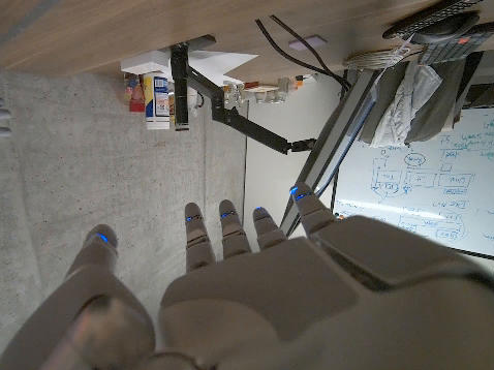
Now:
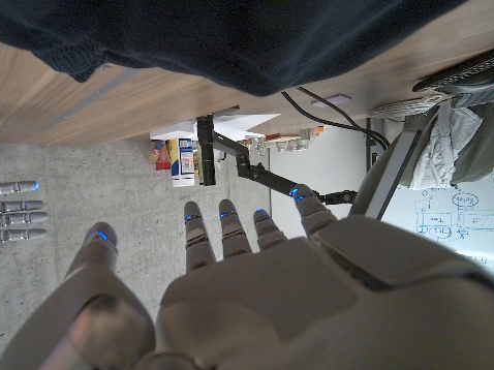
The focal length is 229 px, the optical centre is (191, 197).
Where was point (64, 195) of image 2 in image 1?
[28, 130]
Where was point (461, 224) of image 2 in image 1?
[407, 181]
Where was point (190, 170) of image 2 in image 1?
[165, 112]
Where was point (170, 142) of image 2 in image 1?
[144, 80]
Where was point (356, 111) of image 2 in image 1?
[331, 59]
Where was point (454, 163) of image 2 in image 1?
[410, 122]
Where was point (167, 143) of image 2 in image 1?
[141, 81]
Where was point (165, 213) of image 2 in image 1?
[139, 158]
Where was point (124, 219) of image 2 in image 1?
[96, 161]
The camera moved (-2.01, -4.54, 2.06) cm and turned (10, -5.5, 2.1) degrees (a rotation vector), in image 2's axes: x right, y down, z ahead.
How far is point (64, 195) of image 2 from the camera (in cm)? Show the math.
In image 1: (28, 130)
Lens distortion: small, but non-square pixels can throw off triangulation
Estimated depth ≈ 86.5 cm
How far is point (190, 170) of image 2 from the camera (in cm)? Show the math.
In image 1: (165, 112)
Lens distortion: small, but non-square pixels can throw off triangulation
Estimated depth ≈ 104.1 cm
